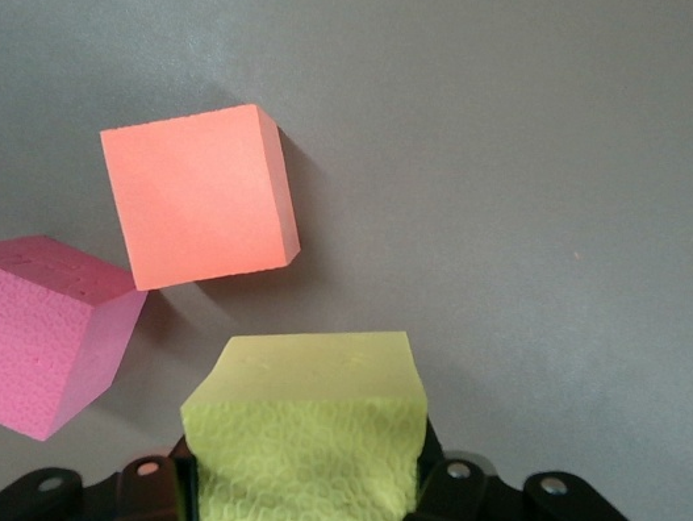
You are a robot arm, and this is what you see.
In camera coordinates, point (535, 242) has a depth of 252 mm.
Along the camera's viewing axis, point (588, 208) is 250 mm out.
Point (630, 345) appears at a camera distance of 257 mm.
